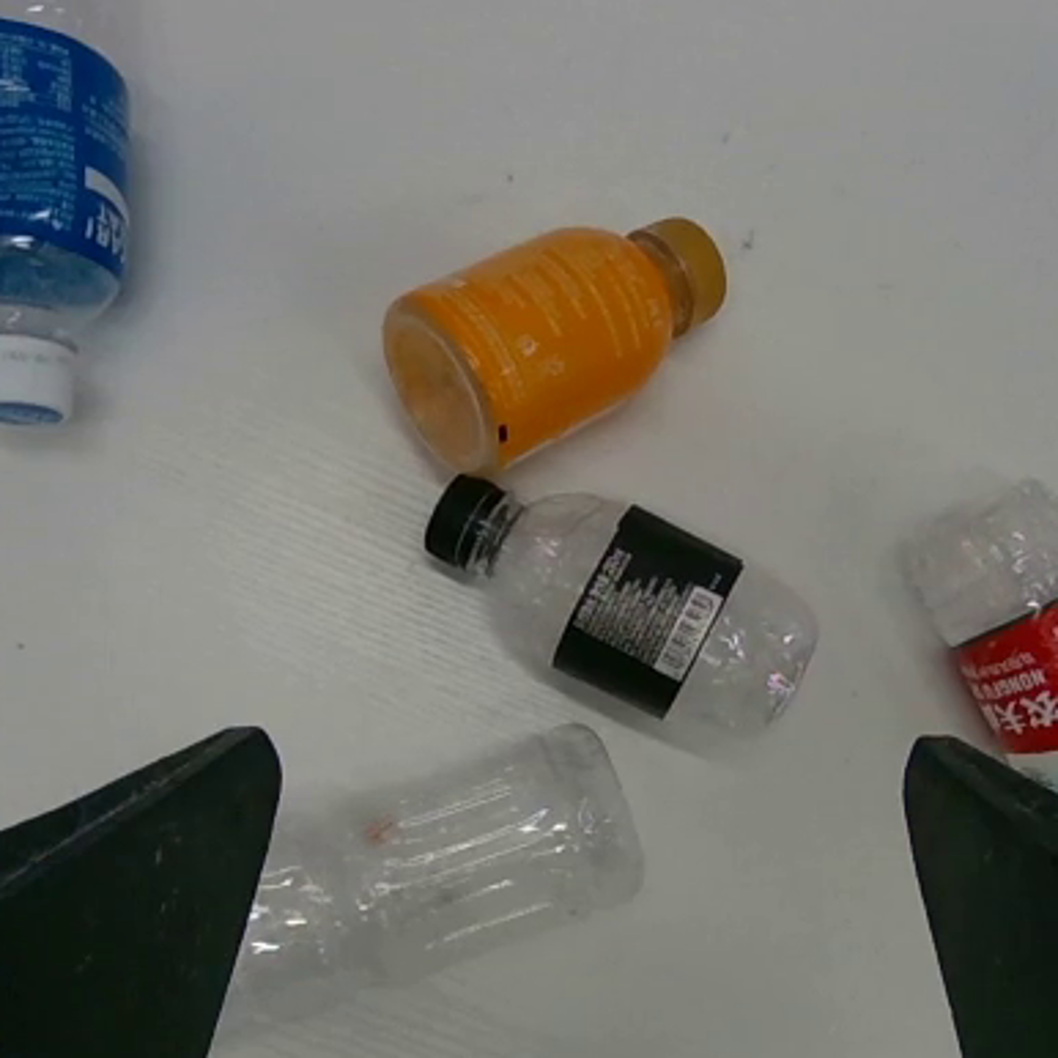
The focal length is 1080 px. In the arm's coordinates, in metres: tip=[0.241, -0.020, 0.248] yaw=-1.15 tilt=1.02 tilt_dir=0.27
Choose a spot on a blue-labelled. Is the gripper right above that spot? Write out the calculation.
Blue-labelled: pixel (12, 163)
Where the gripper would land: (456, 755)
Error right in the picture ≈ -0.139 m
Error up in the picture ≈ 0.172 m
Picture right, in the arm's axes = (cos(yaw), sin(yaw)) = (cos(-1.15), sin(-1.15)) = (0.408, -0.913)
Picture up, in the arm's axes = (-sin(yaw), cos(yaw)) = (0.913, 0.408)
Move = error right × picture right + error up × picture up = -0.139 × (0.408, -0.913) + 0.172 × (0.913, 0.408) = (0.100, 0.197) m
Goal = tip + move = (0.241, -0.020) + (0.100, 0.197) = (0.341, 0.177) m
Distance to move = √(0.100² + 0.197²) = 0.221 m
Lined up (within 0.02 m)? 0.221 ≥ 0.02, so no
